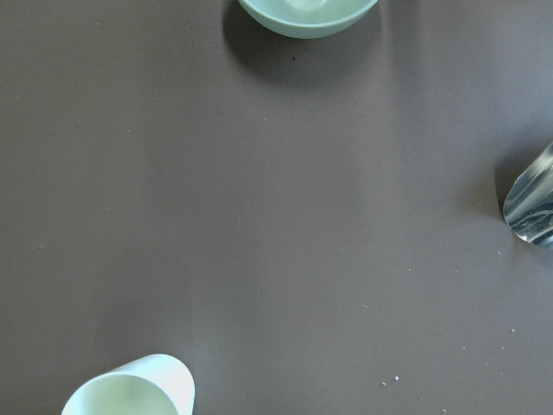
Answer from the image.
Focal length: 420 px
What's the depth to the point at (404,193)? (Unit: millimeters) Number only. 343
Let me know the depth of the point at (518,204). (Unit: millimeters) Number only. 331
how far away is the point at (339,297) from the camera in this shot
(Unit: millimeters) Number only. 336
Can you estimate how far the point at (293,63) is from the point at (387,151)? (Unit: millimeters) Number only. 108
